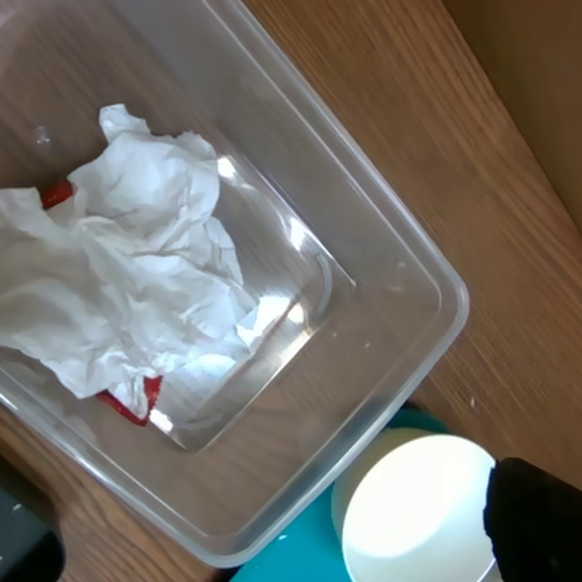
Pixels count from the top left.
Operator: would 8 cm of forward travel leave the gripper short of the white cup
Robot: Yep.
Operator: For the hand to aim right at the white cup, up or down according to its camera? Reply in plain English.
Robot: Down from the camera's view.
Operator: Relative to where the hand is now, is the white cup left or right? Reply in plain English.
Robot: Right.
